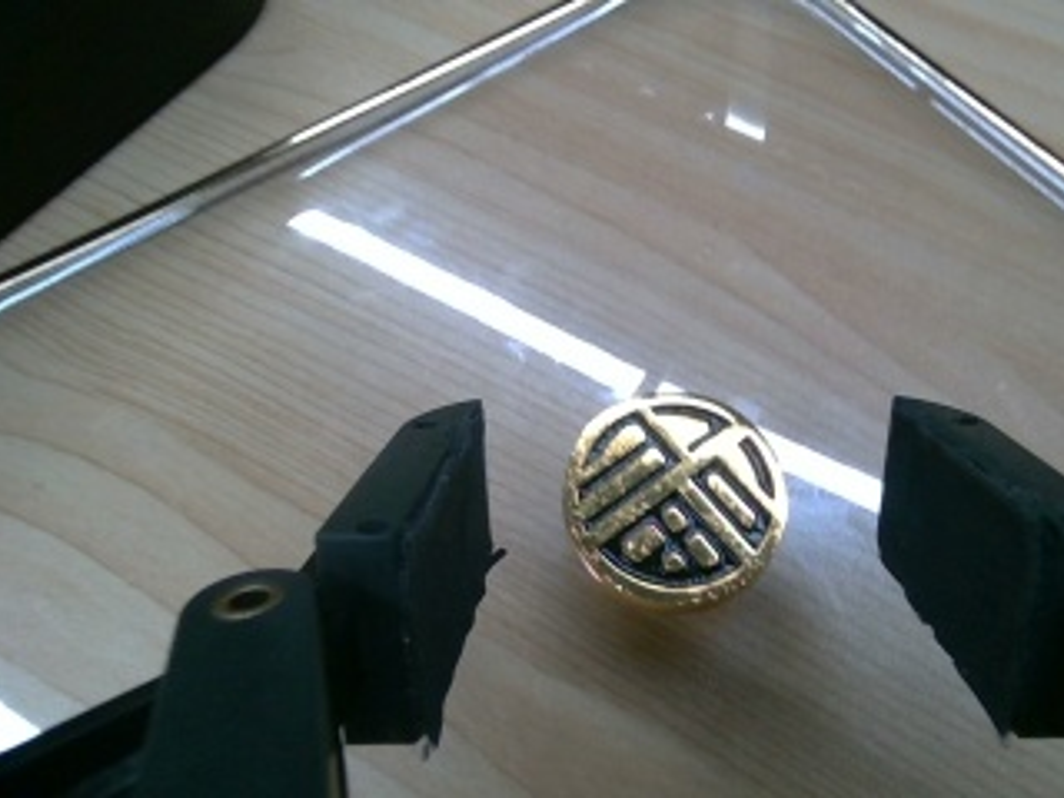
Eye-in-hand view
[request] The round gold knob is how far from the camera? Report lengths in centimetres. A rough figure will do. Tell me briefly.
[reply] That's 11 centimetres.
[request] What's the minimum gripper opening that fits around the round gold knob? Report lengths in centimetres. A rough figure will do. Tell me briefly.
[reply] Looks like 3 centimetres.
